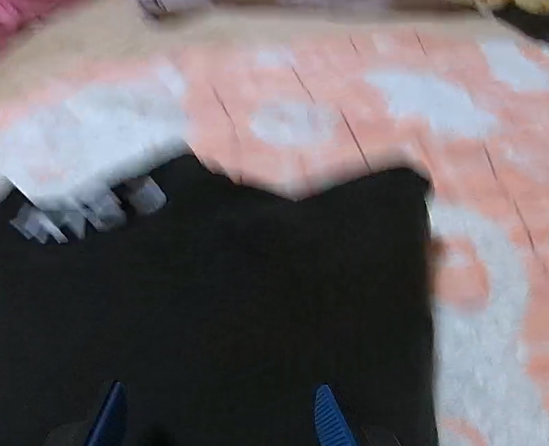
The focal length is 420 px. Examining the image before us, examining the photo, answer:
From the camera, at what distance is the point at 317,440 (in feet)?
0.383

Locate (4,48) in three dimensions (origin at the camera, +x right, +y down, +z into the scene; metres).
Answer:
(-0.674, -0.488, 0.861)

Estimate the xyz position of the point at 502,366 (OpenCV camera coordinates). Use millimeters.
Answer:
(94, 53, 145)

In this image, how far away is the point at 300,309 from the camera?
0.500ft

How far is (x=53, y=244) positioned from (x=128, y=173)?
59 millimetres

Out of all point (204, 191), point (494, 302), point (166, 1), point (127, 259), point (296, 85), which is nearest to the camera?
point (494, 302)

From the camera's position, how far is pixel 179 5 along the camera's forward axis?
650 mm

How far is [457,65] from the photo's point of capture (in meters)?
0.397

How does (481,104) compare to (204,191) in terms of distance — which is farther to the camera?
(481,104)

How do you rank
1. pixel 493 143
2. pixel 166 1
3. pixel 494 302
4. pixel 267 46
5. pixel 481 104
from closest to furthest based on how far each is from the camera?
pixel 494 302 → pixel 493 143 → pixel 481 104 → pixel 267 46 → pixel 166 1

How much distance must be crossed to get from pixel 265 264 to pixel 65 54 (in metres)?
0.662

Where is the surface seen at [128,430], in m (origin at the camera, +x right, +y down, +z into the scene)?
(-0.049, 0.071, 0.125)

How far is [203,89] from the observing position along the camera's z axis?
1.231 ft

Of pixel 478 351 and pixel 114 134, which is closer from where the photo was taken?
pixel 478 351

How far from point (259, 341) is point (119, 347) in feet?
0.187

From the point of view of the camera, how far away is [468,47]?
45.0 cm

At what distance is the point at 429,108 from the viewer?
31.5 cm

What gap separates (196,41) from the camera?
534 mm

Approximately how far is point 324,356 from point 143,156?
0.209 meters

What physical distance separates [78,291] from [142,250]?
0.121ft

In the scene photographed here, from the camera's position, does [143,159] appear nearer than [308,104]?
Yes

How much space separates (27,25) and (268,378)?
1261mm

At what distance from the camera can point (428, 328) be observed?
0.143 m
